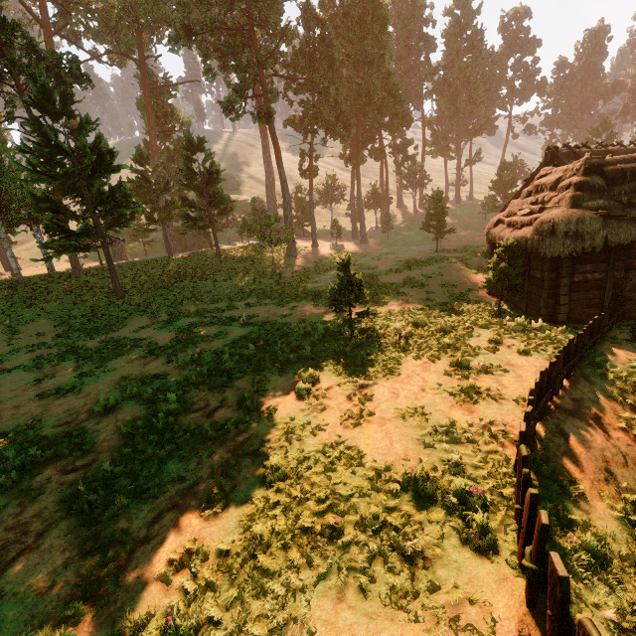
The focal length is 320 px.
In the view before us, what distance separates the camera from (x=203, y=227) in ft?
104

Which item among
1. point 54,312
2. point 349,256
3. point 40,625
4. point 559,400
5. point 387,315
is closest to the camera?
point 40,625

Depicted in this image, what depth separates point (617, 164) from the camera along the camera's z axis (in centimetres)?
1238

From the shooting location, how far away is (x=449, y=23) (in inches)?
2045

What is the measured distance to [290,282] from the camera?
2730cm

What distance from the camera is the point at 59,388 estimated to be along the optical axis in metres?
12.0

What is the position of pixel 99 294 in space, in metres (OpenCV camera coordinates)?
(-16.76, -1.79, 24.44)

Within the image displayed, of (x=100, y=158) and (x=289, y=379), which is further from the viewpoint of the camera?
(x=100, y=158)

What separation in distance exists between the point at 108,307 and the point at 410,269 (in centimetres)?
2224

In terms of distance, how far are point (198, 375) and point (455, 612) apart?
10.3 metres

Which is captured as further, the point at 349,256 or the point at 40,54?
the point at 40,54

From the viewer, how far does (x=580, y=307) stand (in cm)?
1288

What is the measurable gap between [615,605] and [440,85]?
60.9 m

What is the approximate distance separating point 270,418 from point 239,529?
3.37 m

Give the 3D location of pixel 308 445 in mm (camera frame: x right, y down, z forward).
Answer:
(-218, 2955, 7359)

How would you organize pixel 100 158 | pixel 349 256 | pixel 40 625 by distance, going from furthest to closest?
pixel 100 158
pixel 349 256
pixel 40 625

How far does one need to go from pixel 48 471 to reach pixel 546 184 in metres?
20.4

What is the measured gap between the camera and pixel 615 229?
11367 mm

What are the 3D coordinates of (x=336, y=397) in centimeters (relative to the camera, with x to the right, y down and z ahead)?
(54, 231, 931)

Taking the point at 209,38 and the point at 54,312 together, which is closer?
the point at 54,312

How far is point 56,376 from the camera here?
13367mm

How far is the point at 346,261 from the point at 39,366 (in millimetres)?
14633

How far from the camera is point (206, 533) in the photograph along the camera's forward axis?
5504 millimetres
